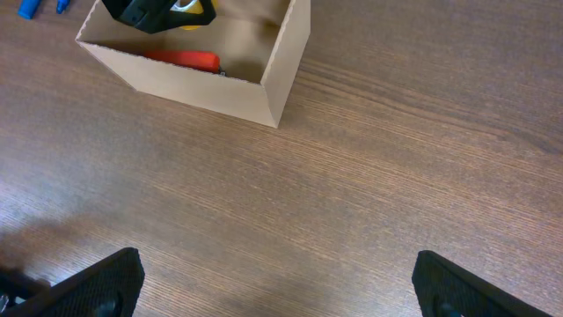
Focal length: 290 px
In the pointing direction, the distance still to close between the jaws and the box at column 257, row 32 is 32.8 cm.
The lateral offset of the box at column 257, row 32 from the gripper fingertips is 3.0 cm left.
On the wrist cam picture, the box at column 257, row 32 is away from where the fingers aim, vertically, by 6.6 cm up.
